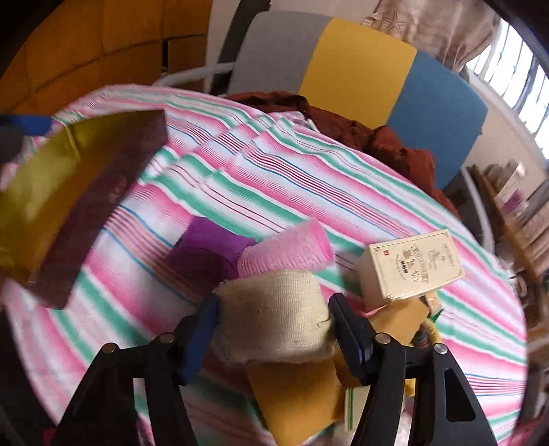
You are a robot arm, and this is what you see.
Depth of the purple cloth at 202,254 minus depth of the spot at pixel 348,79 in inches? -17.8 inches.
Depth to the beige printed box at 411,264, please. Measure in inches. 6.0 inches.
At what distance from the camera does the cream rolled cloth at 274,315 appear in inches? 3.9 inches.
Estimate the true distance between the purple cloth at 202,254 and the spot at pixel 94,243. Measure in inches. 5.0 inches.
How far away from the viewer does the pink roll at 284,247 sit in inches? 5.5 inches.
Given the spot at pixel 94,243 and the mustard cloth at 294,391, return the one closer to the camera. The mustard cloth at 294,391.
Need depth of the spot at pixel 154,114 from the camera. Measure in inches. 9.0 inches.
